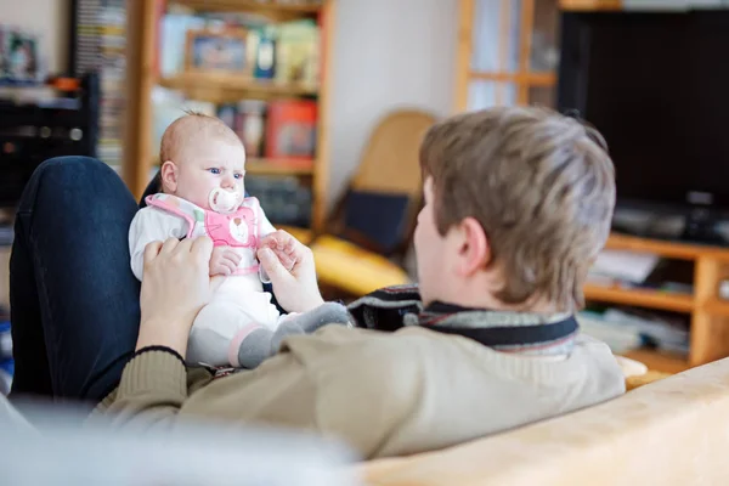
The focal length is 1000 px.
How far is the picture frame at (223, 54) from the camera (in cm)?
467.2
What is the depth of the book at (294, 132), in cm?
486.7
